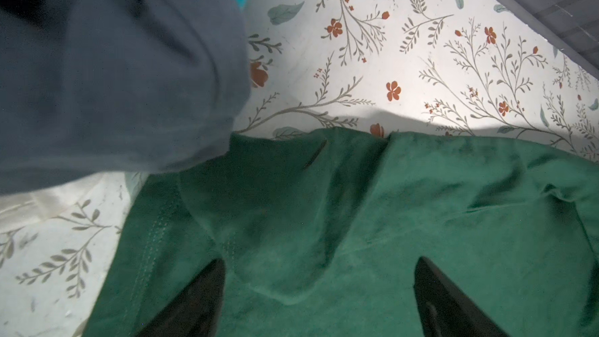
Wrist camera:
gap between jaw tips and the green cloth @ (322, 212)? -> Approx. 0.053 m.
